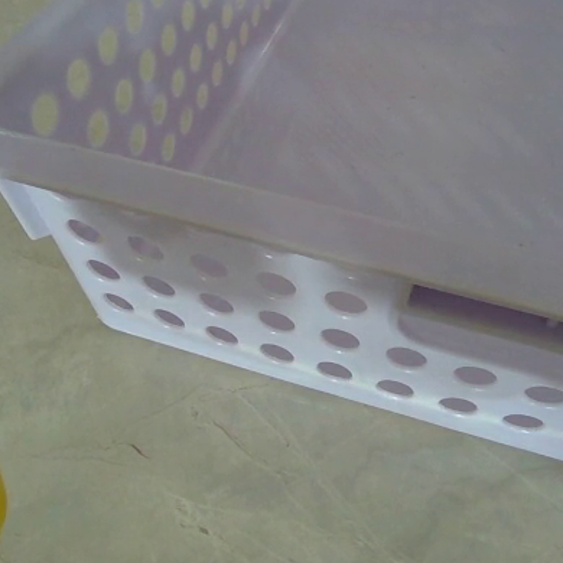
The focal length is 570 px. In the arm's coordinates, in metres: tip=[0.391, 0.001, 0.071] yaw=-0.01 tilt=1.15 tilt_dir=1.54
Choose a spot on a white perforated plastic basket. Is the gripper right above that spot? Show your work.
White perforated plastic basket: at (485, 116)
Where the gripper would land: (279, 559)
Gap right in the image ≈ 0.085 m
Gap up in the image ≈ 0.160 m
Image right, in the arm's axes = (cos(yaw), sin(yaw)) = (cos(-0.01), sin(-0.01)) = (1.000, -0.010)
Image up, in the arm's axes = (-sin(yaw), cos(yaw)) = (0.010, 1.000)
Move = gap right * image right + gap up * image up = 0.085 * (1.000, -0.010) + 0.160 * (0.010, 1.000) = (0.087, 0.159) m
Target = tip + move = (0.391, 0.001) + (0.087, 0.159) = (0.478, 0.160) m
Length of the move = sqrt(0.087^2 + 0.159^2) = 0.181 m
Lined up (within 0.02 m)? 0.181 >= 0.02, so no
